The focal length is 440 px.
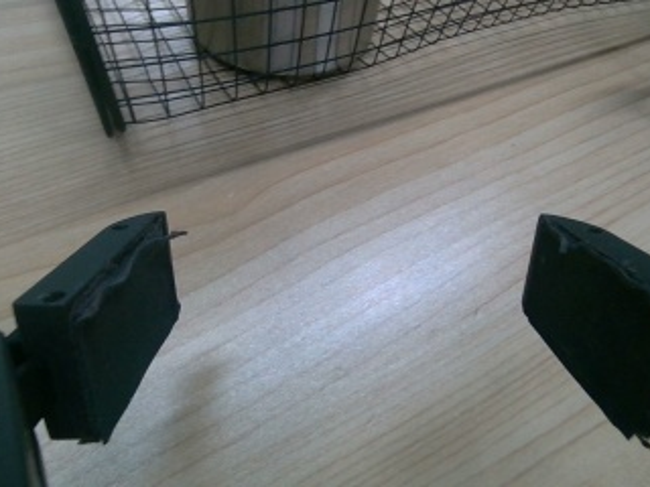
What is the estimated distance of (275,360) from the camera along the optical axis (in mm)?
130

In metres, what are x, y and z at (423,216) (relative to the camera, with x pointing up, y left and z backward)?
(0.010, -0.037, -0.164)

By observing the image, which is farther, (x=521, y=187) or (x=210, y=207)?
(x=521, y=187)

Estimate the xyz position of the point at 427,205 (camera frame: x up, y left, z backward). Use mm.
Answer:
(14, -39, -167)

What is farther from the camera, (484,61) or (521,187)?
(484,61)

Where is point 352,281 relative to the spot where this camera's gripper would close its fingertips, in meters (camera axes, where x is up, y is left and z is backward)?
(-0.010, 0.000, -0.035)

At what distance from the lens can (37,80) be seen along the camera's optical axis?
0.179 metres

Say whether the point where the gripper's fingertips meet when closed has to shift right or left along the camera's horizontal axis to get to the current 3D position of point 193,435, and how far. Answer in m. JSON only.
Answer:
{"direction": "left", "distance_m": 0.044}

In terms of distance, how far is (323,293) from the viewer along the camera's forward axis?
143 millimetres

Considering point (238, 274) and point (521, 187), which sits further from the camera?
point (521, 187)

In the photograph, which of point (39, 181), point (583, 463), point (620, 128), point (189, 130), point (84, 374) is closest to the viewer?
point (84, 374)

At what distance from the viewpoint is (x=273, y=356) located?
0.429ft

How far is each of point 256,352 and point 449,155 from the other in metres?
0.112

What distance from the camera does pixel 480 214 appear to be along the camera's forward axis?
0.168m

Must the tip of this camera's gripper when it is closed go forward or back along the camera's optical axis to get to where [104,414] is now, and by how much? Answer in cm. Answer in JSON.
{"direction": "back", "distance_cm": 4.2}

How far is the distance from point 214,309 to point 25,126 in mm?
107

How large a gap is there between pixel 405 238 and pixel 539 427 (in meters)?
0.072

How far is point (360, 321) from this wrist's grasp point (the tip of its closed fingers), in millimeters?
36

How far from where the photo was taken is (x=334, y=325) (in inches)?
5.43

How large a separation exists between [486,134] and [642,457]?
12.9cm

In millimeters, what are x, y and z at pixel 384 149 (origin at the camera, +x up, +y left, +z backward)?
(39, -25, -180)

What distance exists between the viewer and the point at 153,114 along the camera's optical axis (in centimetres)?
17.5

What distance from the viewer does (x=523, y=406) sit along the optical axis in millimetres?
130

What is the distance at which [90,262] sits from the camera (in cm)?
7.4

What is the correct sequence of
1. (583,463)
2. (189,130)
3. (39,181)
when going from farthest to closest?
(189,130) > (39,181) > (583,463)

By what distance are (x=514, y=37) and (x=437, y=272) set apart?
0.526 ft

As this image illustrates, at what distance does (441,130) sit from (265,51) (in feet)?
0.266
